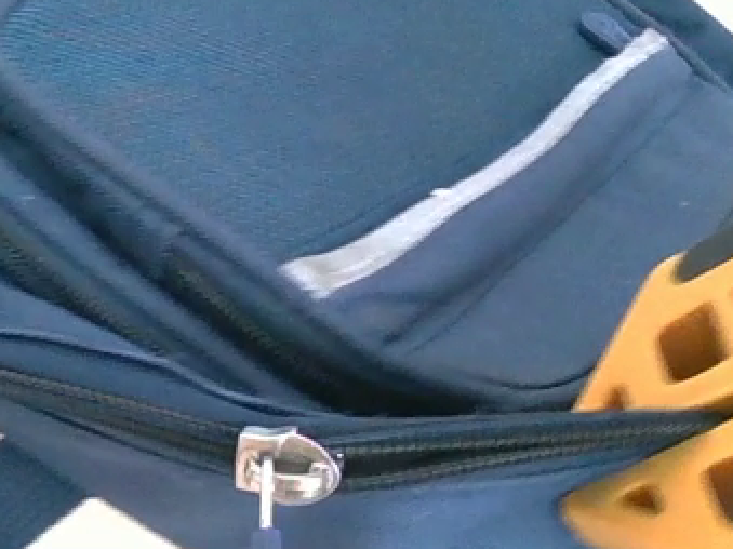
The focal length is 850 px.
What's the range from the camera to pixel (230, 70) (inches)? 7.8
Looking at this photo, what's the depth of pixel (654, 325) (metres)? 0.138
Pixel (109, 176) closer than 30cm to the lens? Yes
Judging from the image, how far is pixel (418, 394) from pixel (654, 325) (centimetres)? 3.9
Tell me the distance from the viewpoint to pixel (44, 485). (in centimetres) 22.9
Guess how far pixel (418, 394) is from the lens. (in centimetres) 14.8
